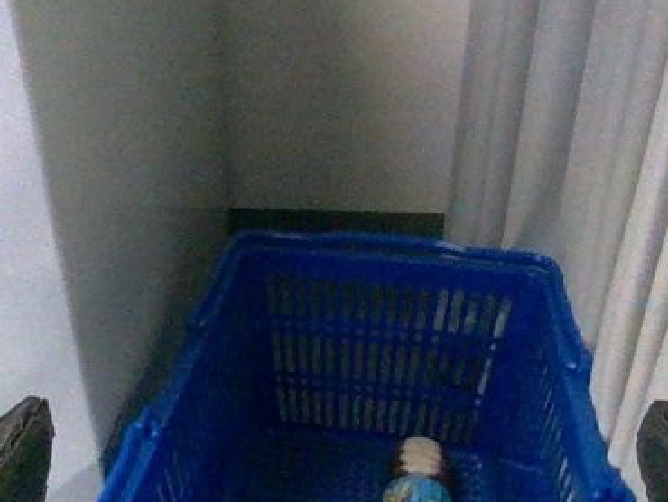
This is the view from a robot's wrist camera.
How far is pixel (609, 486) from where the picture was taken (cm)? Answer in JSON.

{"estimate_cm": 45.2}

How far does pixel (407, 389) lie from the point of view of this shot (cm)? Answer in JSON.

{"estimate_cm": 80.0}

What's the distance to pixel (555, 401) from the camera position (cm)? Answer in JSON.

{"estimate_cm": 56.5}

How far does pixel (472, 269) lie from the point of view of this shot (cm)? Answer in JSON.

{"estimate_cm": 70.0}

